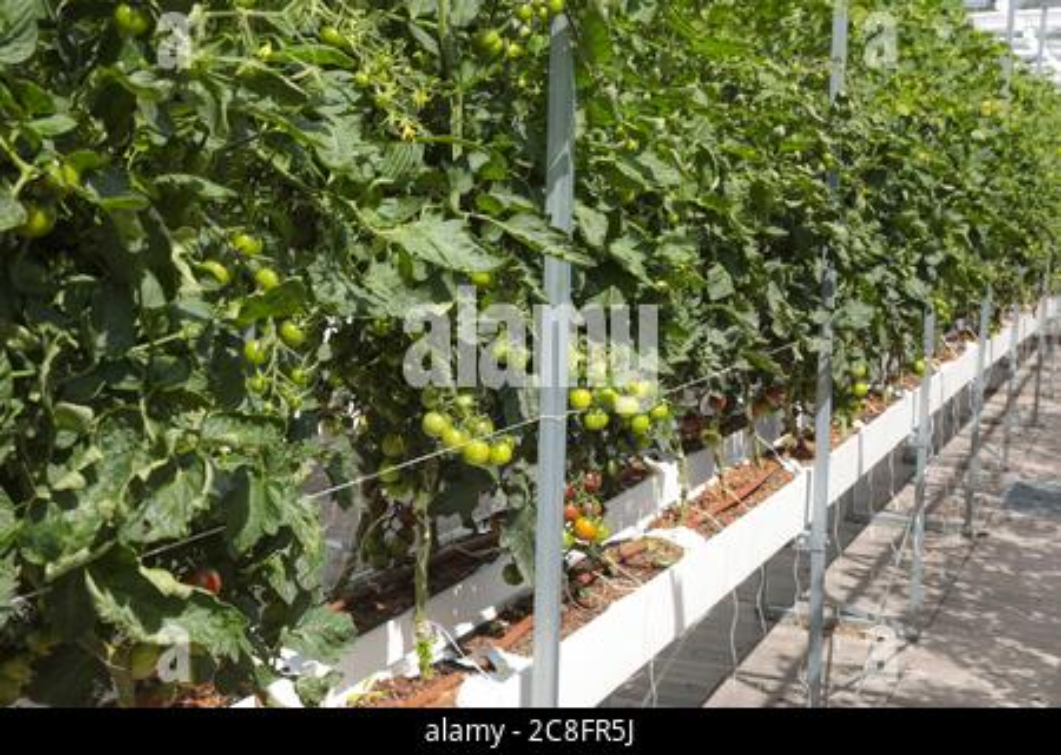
At what distance from the camera does the white planter box at (677, 583) appear, in feet? Tell me briefly.
=> Maybe 14.2 feet.
At what distance from the camera does the cluster of tomatoes at (269, 333) appear, in feet? Tell me briefly.
=> Maybe 9.5 feet.
At what distance from the camera does the vertical metal post at (555, 369) appear, in feet? Tell me briefly.
=> Maybe 11.3 feet.
At what distance from the camera does the green leaf at (163, 609) appear, in feet? Tell me briefly.
=> Maybe 8.2 feet.
